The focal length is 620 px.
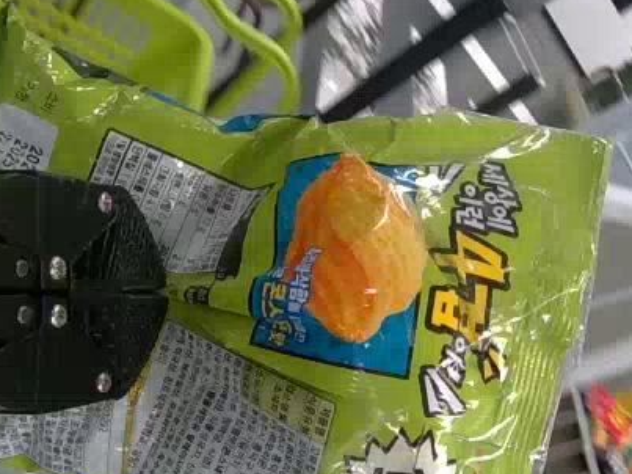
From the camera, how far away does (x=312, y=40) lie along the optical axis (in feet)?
9.977

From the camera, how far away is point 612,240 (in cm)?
188.7

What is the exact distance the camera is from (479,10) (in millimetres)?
1779

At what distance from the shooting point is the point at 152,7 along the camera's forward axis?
54.9 centimetres
